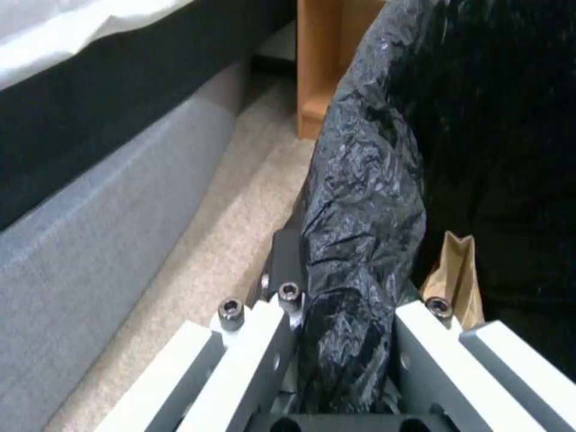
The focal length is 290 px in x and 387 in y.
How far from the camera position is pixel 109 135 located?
41.4 centimetres

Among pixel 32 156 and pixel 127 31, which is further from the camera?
pixel 127 31

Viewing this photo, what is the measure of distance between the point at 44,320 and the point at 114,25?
28.0cm

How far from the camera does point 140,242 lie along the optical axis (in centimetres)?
48.3

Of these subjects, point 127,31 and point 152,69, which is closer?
point 127,31

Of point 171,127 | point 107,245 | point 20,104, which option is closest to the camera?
point 20,104

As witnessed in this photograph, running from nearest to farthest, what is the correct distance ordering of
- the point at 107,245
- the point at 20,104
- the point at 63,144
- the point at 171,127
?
the point at 20,104 → the point at 63,144 → the point at 107,245 → the point at 171,127

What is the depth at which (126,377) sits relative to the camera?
0.424m

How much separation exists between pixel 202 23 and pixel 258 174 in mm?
290

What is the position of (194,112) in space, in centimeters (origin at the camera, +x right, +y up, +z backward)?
(-19.2, 15.9, -58.6)

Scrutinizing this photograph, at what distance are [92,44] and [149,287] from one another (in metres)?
0.304

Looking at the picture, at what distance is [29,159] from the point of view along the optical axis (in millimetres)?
327

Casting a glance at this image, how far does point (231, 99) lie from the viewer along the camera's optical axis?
0.839 meters

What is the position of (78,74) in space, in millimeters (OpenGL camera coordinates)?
(-250, 127, -342)

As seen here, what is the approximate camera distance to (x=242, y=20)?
2.017 ft

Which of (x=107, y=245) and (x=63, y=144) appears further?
(x=107, y=245)

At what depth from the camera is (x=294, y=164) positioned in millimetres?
753

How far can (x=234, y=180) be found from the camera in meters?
0.714

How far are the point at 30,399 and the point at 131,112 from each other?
1.010ft

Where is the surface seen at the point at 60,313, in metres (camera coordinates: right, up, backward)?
(-0.297, -0.092, -0.375)

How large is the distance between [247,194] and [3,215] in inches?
16.58

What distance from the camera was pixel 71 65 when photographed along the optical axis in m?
0.332

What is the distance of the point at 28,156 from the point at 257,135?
0.569 meters
